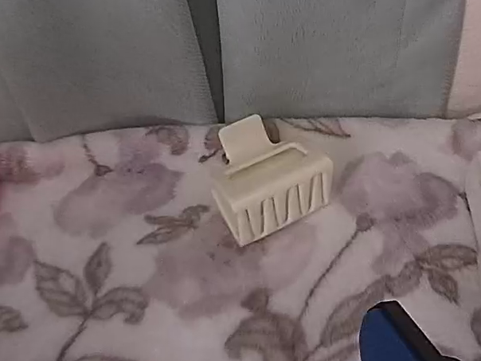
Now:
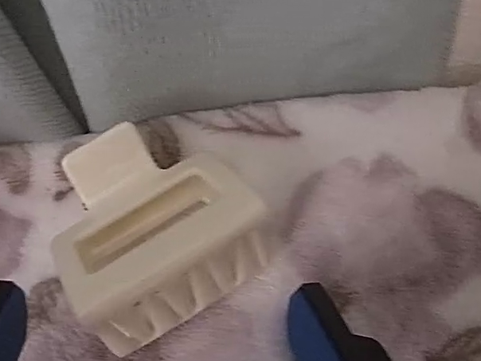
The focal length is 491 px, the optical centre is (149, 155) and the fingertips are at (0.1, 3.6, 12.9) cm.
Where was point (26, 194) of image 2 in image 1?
[182, 155]
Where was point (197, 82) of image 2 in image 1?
[294, 100]
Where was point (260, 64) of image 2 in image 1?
[331, 94]
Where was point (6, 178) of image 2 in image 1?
[170, 144]
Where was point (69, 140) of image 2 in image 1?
[214, 125]
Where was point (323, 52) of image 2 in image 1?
[368, 90]
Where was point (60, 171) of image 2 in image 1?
[210, 141]
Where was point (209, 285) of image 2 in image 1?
[296, 207]
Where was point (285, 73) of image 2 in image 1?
[344, 100]
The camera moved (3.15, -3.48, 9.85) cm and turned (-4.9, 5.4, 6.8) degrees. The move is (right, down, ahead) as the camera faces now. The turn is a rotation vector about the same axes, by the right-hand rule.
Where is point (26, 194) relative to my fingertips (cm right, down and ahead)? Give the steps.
In image 1: (182, 155)
Lens distortion: small
With the camera's turn undone = (182, 155) rotated by (4.9, -5.4, -6.8) degrees = (133, 112)
Shift in x = 133 - 26 = 107 px
Pixels from centre = 133 - 149 = -16 px
Depth = (focal length * move right - pixels from centre * move ahead) / shift = (491 * 3.15 - (-16) * 9.85) / 107 = (1546.65 - (-157.6)) / 107 = 1704.25 / 107 = 15.9 cm
Right of the camera = (x - centre x) * depth / focal length = (26 - 149) * 15.9 / 491 = -4.0 cm
Down from the camera = (y - centre y) * depth / focal length = (194 - 155) * 15.9 / 491 = 1.3 cm
From the fingertips = (right, down, depth) - fingertips = (-4.0, 1.3, 15.9) - (0.1, 3.6, 12.9) = (-4.1, -2.3, 3.0) cm
Would closing now pinch that exact spot? no
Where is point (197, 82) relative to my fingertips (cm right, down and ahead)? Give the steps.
In image 1: (294, 100)
Lens distortion: too large to triangulate
Depth ~ 14.1 cm
Right of the camera = (x - centre x) * depth / focal length = (197 - 149) * 14.1 / 491 = 1.4 cm
Down from the camera = (y - centre y) * depth / focal length = (82 - 155) * 14.1 / 491 = -2.1 cm
From the fingertips = (right, down, depth) - fingertips = (1.4, -2.1, 14.1) - (0.1, 3.6, 12.9) = (1.3, -5.7, 1.2) cm
Would closing now pinch that exact spot? no
